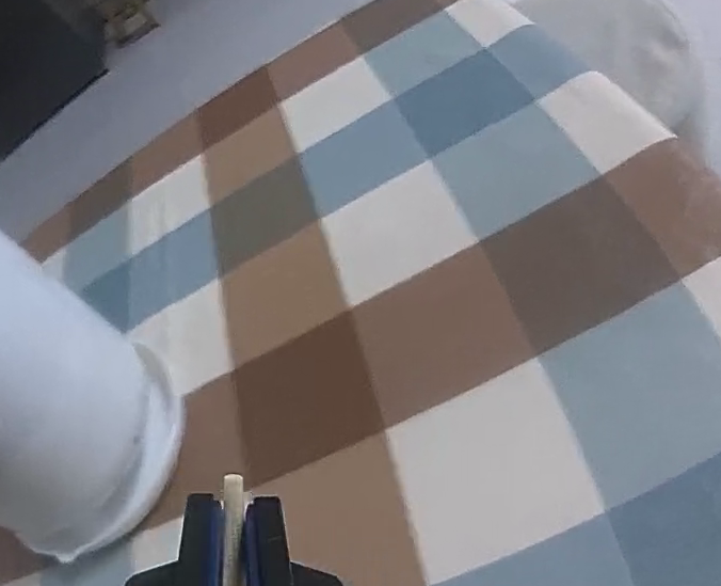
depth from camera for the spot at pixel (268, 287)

approx. 12.5 in

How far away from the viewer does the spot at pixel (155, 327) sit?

approx. 13.4 in

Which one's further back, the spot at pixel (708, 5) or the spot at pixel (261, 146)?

the spot at pixel (708, 5)

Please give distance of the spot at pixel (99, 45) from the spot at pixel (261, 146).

approx. 63.2 in

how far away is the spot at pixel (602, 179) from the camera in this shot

approx. 10.4 in

